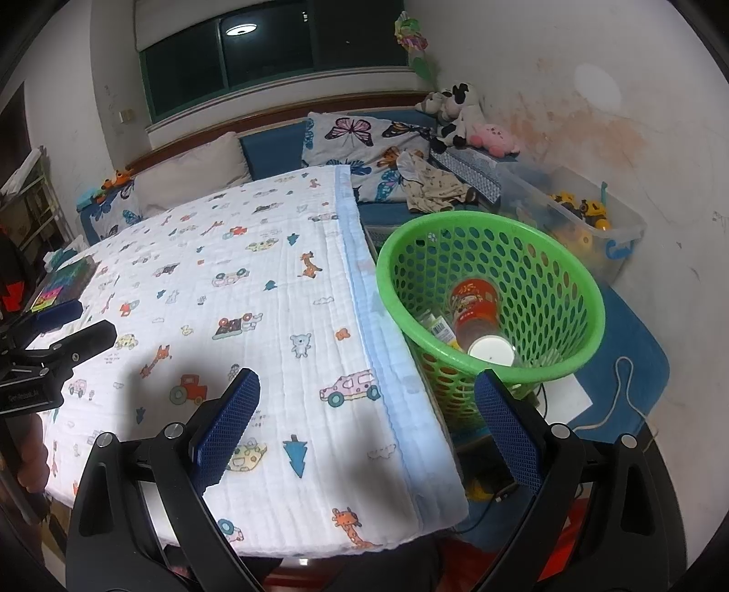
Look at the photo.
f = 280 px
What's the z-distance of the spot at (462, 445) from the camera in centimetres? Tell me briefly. I'd say 36.5 centimeters.
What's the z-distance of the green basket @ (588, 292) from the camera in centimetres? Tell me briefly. I'd say 26.0 centimeters.
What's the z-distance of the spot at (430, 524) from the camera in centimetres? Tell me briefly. I'd say 13.1 centimeters.
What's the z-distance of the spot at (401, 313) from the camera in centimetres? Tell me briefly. I'd say 23.9 centimeters.
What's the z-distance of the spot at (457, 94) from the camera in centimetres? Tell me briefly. I'd say 100.2 centimeters.
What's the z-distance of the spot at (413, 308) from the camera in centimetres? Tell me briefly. I'd say 42.4 centimeters.
